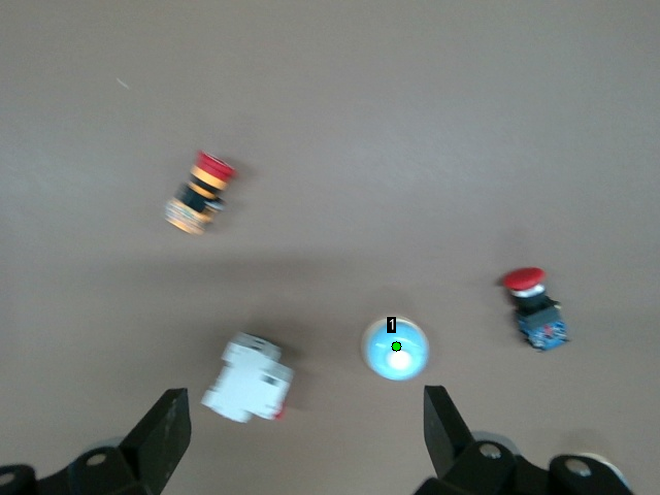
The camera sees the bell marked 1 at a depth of 38.4cm.
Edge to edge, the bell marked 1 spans 6.6cm.
